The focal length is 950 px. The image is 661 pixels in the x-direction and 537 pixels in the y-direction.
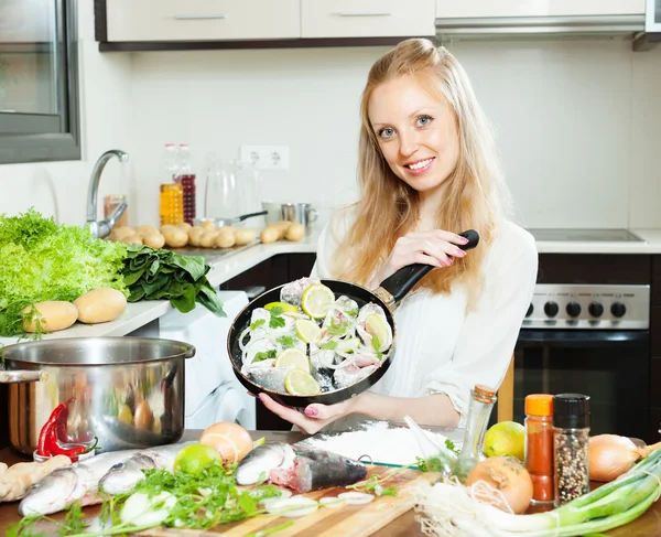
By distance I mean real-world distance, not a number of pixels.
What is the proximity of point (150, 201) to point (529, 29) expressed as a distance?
158cm

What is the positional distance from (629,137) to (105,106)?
1.93 m

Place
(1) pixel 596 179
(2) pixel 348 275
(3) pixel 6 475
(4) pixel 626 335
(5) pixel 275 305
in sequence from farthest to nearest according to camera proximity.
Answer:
(1) pixel 596 179, (4) pixel 626 335, (2) pixel 348 275, (5) pixel 275 305, (3) pixel 6 475

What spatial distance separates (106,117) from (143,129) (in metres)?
0.30

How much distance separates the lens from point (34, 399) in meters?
1.15

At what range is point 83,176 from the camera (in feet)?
10.3

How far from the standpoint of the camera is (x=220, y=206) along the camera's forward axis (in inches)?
145

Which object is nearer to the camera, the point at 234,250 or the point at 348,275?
the point at 348,275

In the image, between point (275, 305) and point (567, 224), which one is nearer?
point (275, 305)

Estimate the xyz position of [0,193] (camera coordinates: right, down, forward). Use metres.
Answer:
(-0.90, -0.20, 2.58)

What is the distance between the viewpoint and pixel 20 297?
5.65 feet

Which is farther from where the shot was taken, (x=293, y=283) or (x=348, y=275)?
(x=348, y=275)

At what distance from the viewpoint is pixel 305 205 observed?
3521 mm

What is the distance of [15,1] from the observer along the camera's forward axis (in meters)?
2.75

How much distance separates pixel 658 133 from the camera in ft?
11.5

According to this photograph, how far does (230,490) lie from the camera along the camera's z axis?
0.96 metres

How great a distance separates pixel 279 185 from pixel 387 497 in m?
2.76

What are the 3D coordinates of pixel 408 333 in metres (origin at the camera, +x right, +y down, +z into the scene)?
(0.15, 0.12, 1.78)

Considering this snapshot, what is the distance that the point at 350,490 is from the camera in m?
1.03

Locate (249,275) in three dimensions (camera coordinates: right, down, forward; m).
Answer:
(-0.26, 0.02, 3.01)

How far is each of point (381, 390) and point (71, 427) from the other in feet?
2.54

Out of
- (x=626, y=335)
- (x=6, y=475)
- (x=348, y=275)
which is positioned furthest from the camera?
(x=626, y=335)

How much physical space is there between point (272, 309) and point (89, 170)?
2.03m
